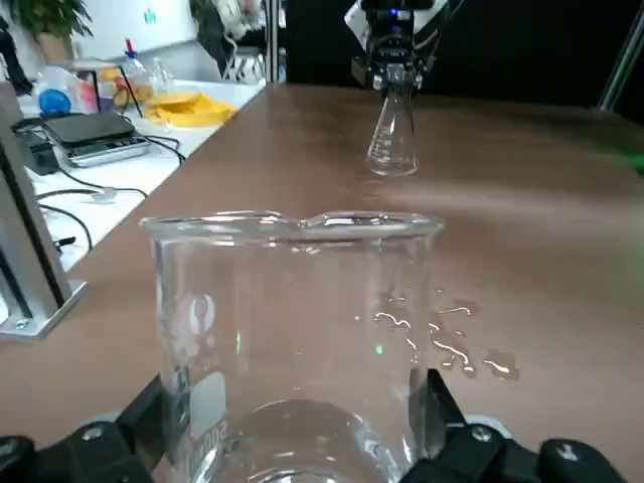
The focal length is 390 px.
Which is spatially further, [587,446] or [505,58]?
[505,58]

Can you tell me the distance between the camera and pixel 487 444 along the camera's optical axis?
0.09m

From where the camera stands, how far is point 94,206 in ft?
1.87

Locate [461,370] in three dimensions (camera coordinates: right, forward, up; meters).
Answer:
(0.127, 0.358, -0.114)

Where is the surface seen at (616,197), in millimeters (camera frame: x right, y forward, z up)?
(534, 706, 90)

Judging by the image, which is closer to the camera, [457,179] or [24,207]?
[24,207]

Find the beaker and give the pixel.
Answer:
(292, 347)

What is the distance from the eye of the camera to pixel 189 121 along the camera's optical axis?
0.93m

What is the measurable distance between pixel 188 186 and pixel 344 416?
54.8cm

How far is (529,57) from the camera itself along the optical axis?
50.50 inches

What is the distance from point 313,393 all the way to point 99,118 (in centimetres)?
86.0

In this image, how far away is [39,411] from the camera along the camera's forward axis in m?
0.30

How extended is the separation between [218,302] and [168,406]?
2.10 inches

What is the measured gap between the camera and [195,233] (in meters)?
0.17

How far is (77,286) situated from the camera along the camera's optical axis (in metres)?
0.41

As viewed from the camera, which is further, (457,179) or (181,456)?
(457,179)

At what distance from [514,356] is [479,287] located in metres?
0.10

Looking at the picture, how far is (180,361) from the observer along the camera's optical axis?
169 millimetres
